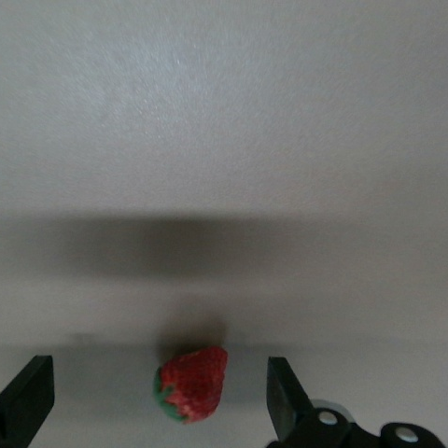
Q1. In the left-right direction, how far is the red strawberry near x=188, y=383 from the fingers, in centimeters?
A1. 1.2 to the right

